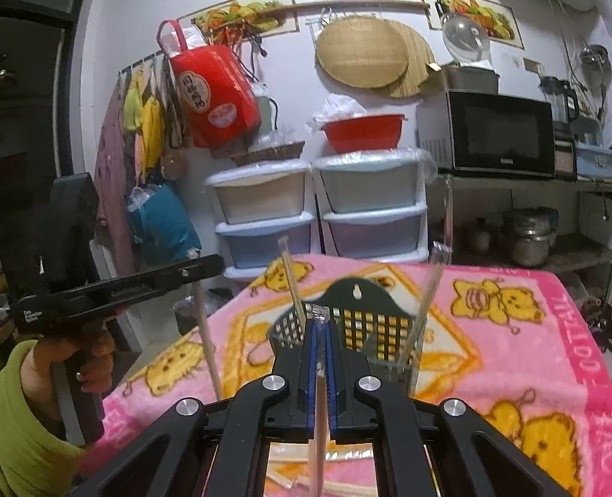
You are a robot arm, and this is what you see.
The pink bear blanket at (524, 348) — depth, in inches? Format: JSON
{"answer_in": 12.6}

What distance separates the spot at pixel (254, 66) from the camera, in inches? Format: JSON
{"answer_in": 39.1}

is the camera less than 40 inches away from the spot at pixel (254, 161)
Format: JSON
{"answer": true}

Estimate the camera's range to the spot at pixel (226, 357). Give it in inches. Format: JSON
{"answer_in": 17.8}

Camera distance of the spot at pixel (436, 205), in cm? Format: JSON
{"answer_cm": 110.6}

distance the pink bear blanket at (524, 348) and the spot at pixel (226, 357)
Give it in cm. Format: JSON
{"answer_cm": 51.8}

